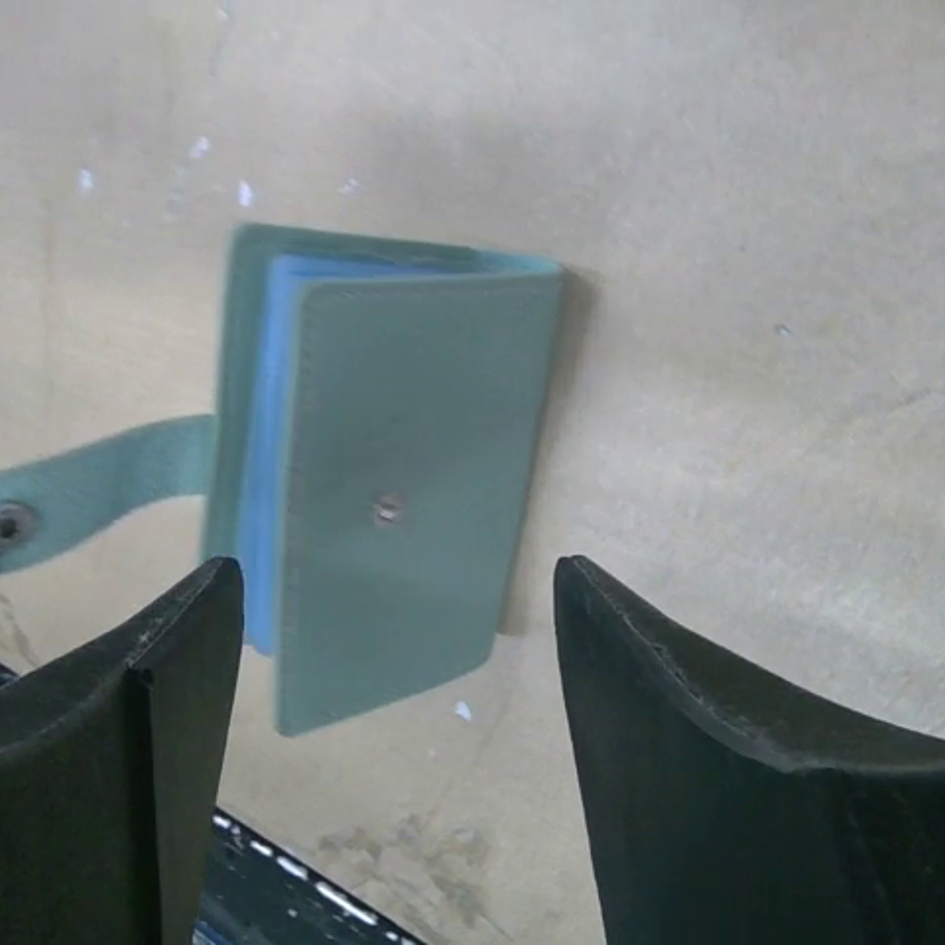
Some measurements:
Query: How far apart sideways are the gripper tips and the snap strap seen at 107,483, and in what direction in cm? Return JSON. Count right as positive.
Result: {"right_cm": -5.8}
Query: Tell me the along-axis distance from the gripper's tips to the snap strap seen at 107,483. Report lengths in cm. Return JSON.
Result: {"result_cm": 2.5}
